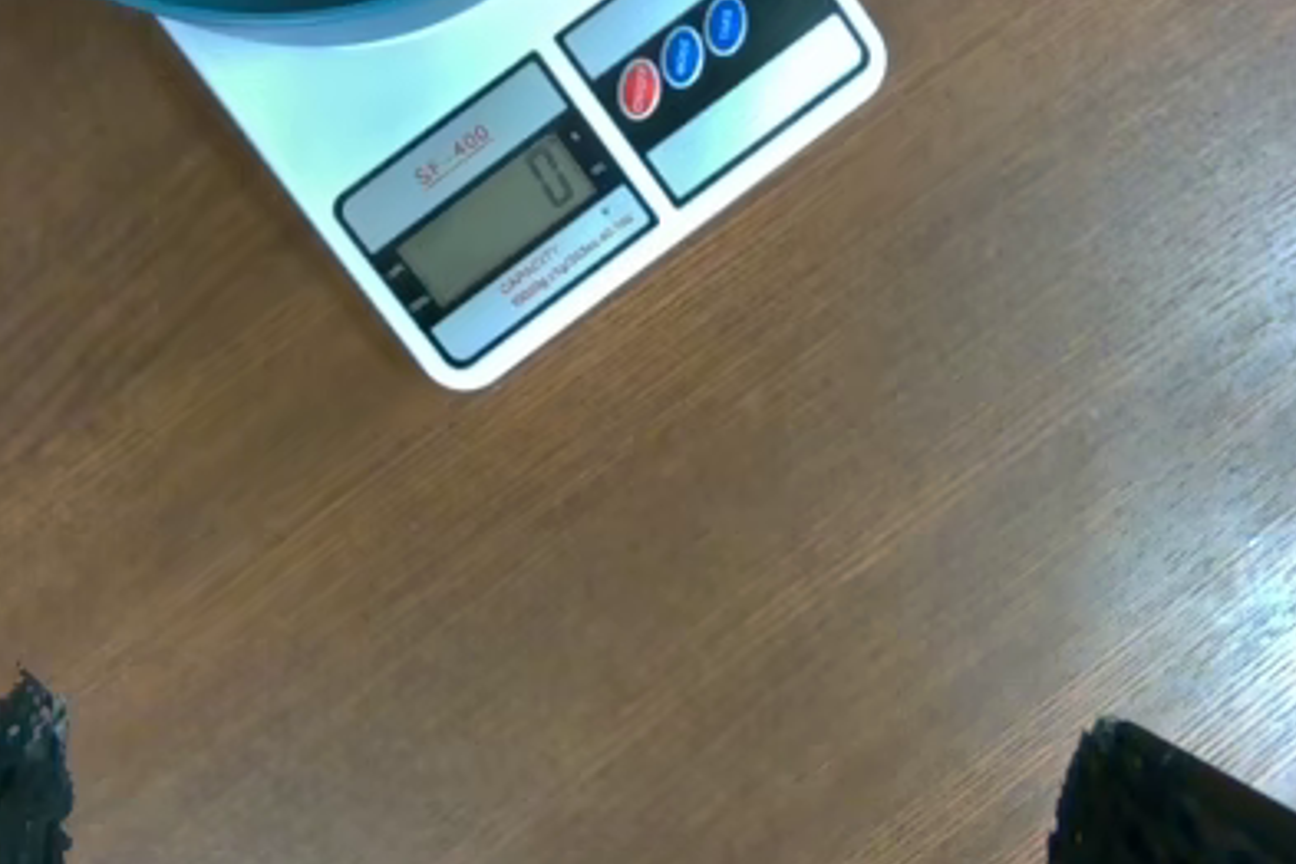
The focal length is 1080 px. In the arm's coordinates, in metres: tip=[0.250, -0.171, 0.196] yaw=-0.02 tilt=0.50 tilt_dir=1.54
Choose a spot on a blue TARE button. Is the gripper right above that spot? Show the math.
Blue TARE button: pixel (723, 14)
Going straight down, the gripper lands at: (574, 543)
Gap right in the picture ≈ 0.038 m
Gap up in the picture ≈ 0.143 m
Picture right, in the arm's axes = (cos(yaw), sin(yaw)) = (cos(-0.02), sin(-0.02)) = (1.000, -0.020)
Picture up, in the arm's axes = (-sin(yaw), cos(yaw)) = (0.020, 1.000)
Move = gap right · picture right + gap up · picture up = 0.038 · (1.000, -0.020) + 0.143 · (0.020, 1.000) = (0.041, 0.142) m
Goal = tip + move = (0.250, -0.171) + (0.041, 0.142) = (0.291, -0.029) m
Distance to move = √(0.041² + 0.142²) = 0.148 m
Lined up (within 0.02 m)? 0.148 ≥ 0.02, so no
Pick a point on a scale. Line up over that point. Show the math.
Scale: pixel (509, 146)
Going straight down, the gripper lands at: (574, 543)
Gap right in the picture ≈ -0.018 m
Gap up in the picture ≈ 0.106 m
Picture right, in the arm's axes = (cos(yaw), sin(yaw)) = (cos(-0.02), sin(-0.02)) = (1.000, -0.020)
Picture up, in the arm's axes = (-sin(yaw), cos(yaw)) = (0.020, 1.000)
Move = gap right · picture right + gap up · picture up = -0.018 · (1.000, -0.020) + 0.106 · (0.020, 1.000) = (-0.016, 0.106) m
Goal = tip + move = (0.250, -0.171) + (-0.016, 0.106) = (0.234, -0.065) m
Distance to move = √((-0.016)² + 0.106²) = 0.107 m
Lined up already (within 0.02 m)? 0.107 ≥ 0.02, so no
